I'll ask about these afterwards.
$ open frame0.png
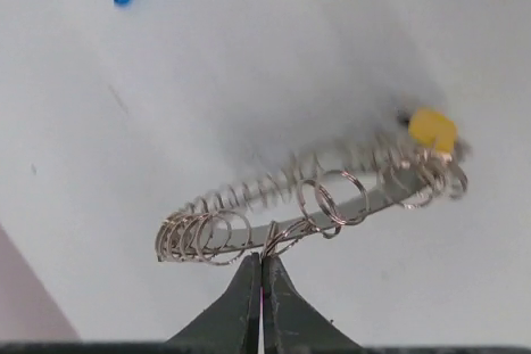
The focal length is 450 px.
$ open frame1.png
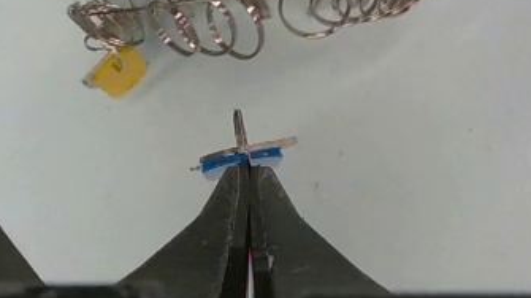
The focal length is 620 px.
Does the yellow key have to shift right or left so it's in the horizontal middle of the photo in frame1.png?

right

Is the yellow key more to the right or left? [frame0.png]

right

